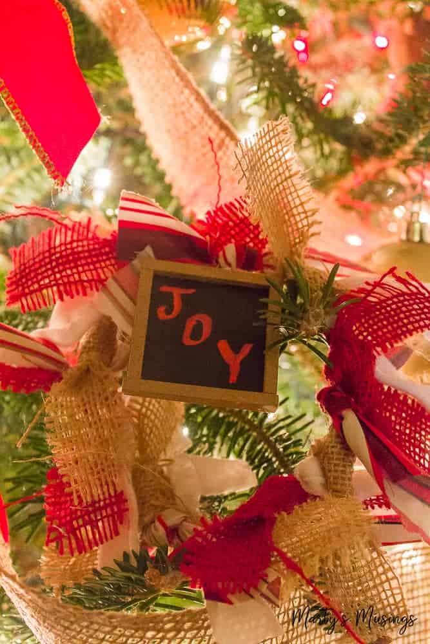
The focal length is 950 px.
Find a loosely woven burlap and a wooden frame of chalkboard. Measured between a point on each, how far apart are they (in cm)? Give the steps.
Loosely woven burlap: pixel (91, 422), depth ~ 44.8 cm
Wooden frame of chalkboard: pixel (195, 389), depth ~ 43.1 cm
Offset across the image ~ 5.2 cm
Depth offset = 44.8 - 43.1 = 1.7 cm
Straight-line distance = sqrt(offset across the image**2 + depth offset**2) = sqrt(5.2**2 + 1.7**2) = 5.5 cm
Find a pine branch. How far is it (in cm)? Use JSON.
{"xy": [297, 100], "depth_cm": 62.2}
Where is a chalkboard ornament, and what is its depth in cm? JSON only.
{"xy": [202, 337], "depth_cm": 44.0}
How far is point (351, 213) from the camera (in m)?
0.641
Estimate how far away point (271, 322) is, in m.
0.445
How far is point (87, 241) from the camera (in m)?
0.468
